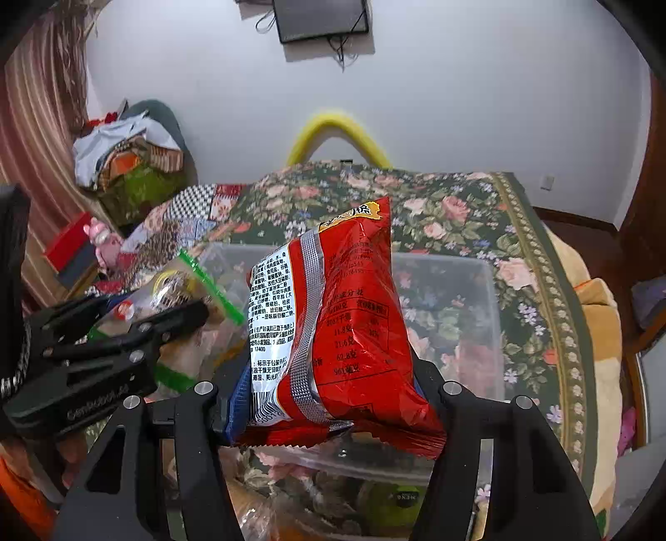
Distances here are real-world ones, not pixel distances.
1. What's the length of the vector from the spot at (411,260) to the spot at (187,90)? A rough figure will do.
Around 158cm
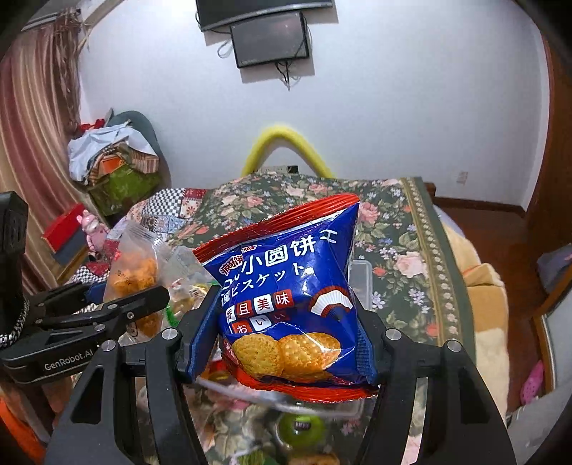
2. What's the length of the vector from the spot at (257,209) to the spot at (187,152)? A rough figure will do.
Around 125cm
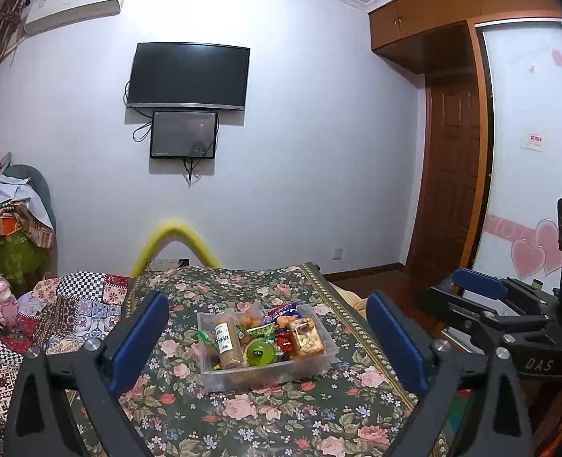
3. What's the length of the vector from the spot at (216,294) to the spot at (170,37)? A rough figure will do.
Around 155cm
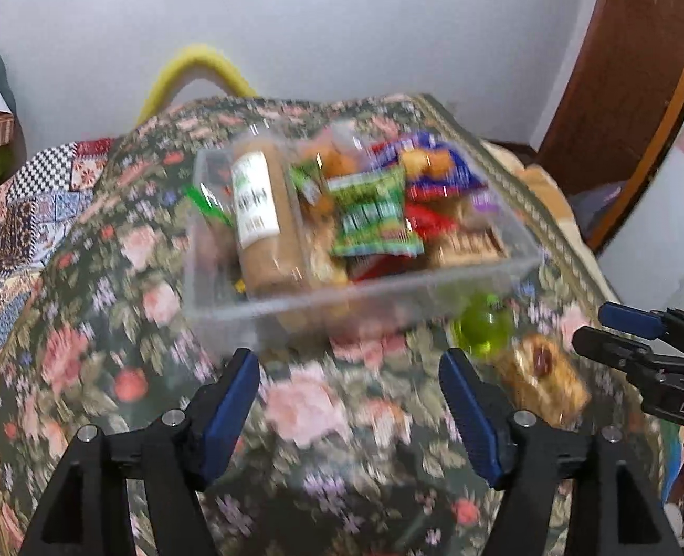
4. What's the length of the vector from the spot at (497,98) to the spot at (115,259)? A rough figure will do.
Around 204cm
